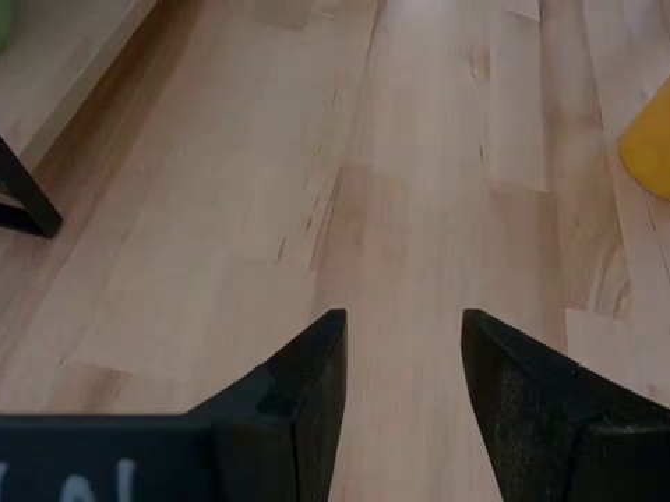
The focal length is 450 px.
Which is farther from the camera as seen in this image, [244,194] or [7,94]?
[244,194]

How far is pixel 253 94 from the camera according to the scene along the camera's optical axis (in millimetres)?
282

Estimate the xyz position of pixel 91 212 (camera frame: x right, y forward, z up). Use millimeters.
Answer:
(-118, 229, 19)

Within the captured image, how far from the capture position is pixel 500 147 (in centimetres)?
29.4

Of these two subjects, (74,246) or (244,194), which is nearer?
(74,246)

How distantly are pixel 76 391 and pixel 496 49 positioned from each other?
35.1 centimetres

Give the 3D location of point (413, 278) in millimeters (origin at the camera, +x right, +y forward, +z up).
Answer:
(42, 238, -14)

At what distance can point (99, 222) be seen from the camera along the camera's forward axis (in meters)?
0.227

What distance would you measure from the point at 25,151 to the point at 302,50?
0.182 m

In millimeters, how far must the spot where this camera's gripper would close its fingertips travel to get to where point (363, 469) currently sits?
111

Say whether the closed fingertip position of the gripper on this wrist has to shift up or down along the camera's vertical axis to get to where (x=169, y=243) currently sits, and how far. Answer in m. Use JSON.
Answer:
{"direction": "up", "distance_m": 0.024}

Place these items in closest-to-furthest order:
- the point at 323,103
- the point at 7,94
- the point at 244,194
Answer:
the point at 7,94, the point at 244,194, the point at 323,103

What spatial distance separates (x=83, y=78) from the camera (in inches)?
8.28

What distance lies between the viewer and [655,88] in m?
0.356

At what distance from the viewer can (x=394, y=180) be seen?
0.266 metres

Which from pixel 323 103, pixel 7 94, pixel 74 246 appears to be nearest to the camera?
pixel 7 94

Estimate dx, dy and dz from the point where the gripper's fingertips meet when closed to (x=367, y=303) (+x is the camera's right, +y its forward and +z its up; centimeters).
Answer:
(-0.2, 11.9, -0.6)

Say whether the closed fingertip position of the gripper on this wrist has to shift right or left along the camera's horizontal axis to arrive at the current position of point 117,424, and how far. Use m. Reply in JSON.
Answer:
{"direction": "left", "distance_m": 0.035}

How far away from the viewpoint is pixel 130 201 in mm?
235

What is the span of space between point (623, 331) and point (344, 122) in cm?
20.5

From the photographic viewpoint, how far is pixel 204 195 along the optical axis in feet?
0.796

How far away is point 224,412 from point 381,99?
0.269 metres

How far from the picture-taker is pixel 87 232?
0.734ft

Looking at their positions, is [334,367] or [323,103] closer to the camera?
[334,367]

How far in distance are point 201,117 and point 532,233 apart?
0.676ft

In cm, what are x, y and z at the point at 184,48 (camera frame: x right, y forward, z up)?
(-9.3, 29.1, 12.7)

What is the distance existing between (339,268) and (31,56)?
16.8 cm
